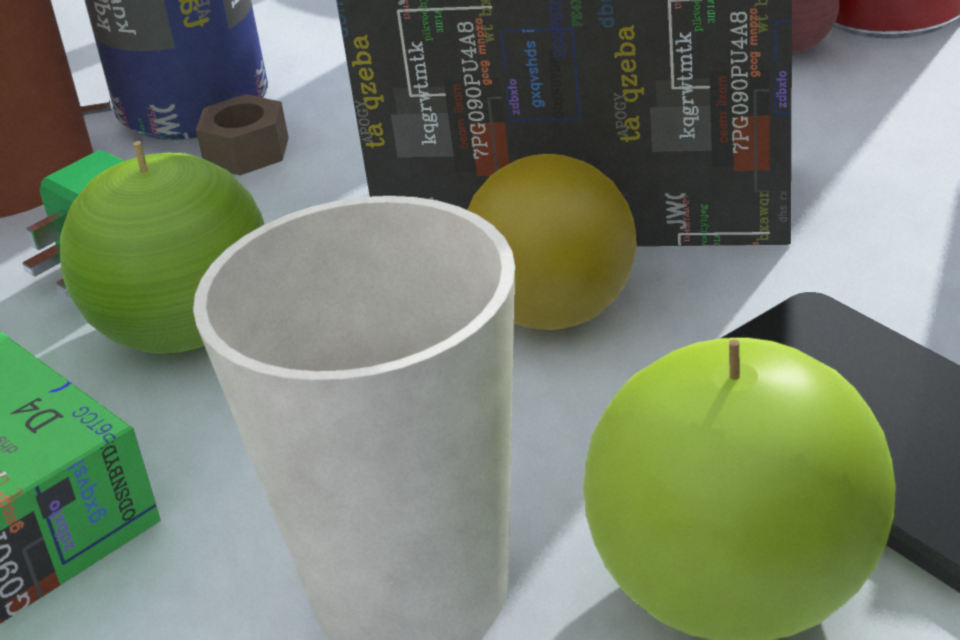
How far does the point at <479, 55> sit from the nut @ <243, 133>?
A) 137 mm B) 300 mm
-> A
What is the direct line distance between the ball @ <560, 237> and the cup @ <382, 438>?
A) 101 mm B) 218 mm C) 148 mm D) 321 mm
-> C
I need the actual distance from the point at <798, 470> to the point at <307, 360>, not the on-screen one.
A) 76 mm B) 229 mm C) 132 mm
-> C
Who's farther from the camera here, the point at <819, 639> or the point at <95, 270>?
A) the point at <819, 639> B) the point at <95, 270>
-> B
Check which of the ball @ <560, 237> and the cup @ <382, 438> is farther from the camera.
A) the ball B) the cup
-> A
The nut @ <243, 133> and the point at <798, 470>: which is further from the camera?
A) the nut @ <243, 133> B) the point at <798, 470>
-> A
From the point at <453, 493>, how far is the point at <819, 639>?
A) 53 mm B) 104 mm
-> B
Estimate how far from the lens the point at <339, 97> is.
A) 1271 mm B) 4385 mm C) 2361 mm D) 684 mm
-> D
